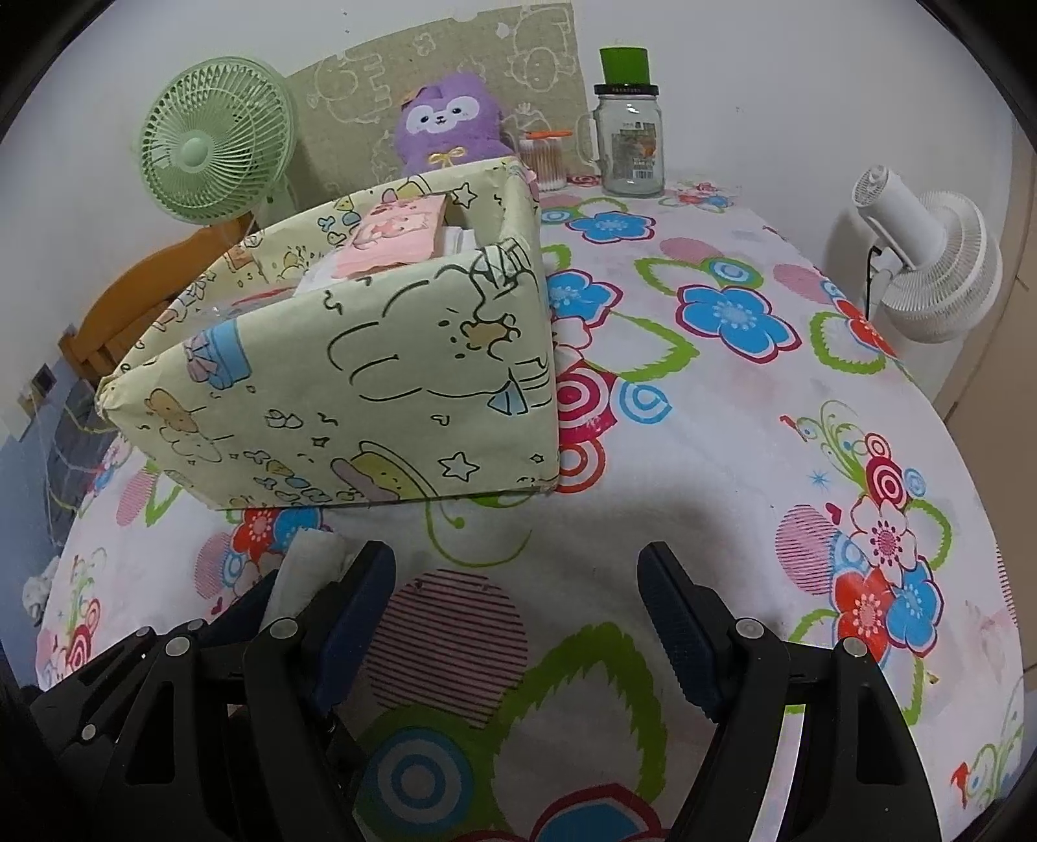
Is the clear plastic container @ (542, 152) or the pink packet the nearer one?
the pink packet
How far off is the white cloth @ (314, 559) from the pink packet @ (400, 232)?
about 13.0 cm
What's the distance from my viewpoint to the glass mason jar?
about 30.5 cm
